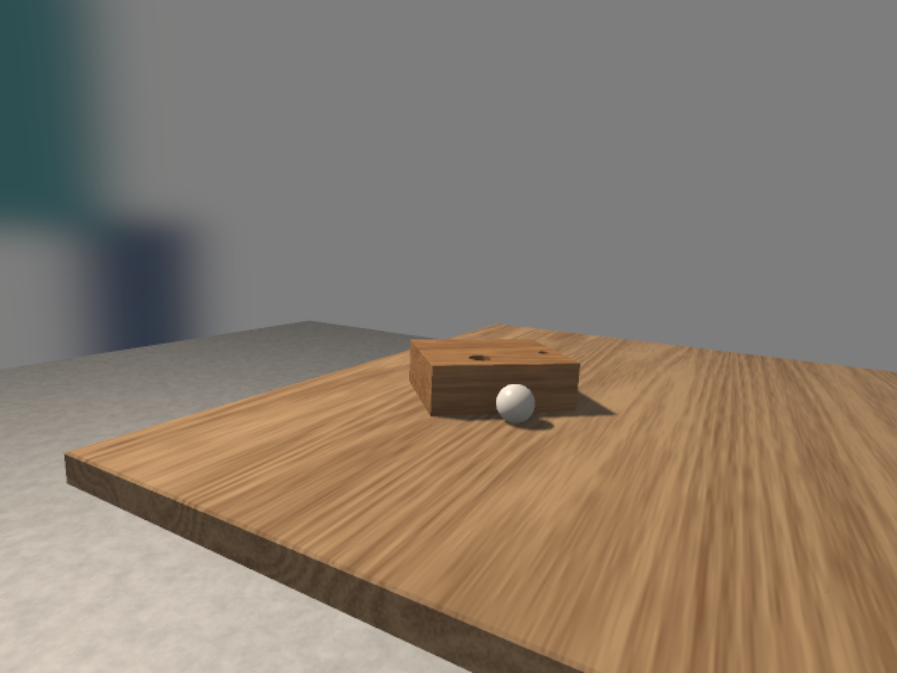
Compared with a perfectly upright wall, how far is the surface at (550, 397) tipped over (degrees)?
0
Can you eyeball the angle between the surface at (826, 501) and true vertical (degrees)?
90
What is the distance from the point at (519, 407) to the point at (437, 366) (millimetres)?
93
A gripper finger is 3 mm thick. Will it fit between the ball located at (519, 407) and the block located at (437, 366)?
yes
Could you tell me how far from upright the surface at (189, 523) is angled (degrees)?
0
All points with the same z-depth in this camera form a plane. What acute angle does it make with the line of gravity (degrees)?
10
